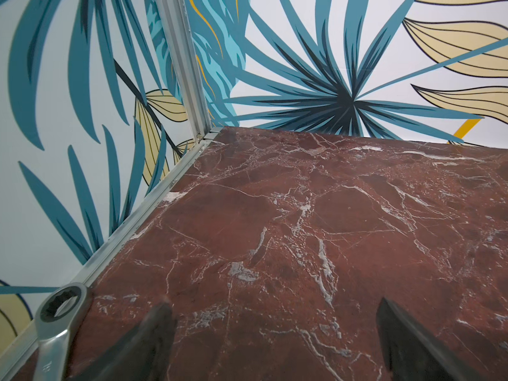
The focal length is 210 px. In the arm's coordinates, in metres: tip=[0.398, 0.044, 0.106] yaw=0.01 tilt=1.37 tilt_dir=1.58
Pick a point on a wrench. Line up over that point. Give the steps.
Wrench: pixel (56, 313)
Going straight down, the gripper lands at: (274, 373)
Offset right in the picture ≈ -0.184 m
Offset up in the picture ≈ 0.037 m
Picture right, in the arm's axes = (cos(yaw), sin(yaw)) = (cos(0.01), sin(0.01)) = (1.000, 0.010)
Picture up, in the arm's axes = (-sin(yaw), cos(yaw)) = (-0.010, 1.000)
Move = offset right · picture right + offset up · picture up = -0.184 · (1.000, 0.010) + 0.037 · (-0.010, 1.000) = (-0.184, 0.035) m
Target = tip + move = (0.398, 0.044) + (-0.184, 0.035) = (0.214, 0.079) m
Length of the move = √((-0.184)² + 0.035²) = 0.187 m
Lined up to begin with (within 0.02 m)? 0.187 ≥ 0.02, so no
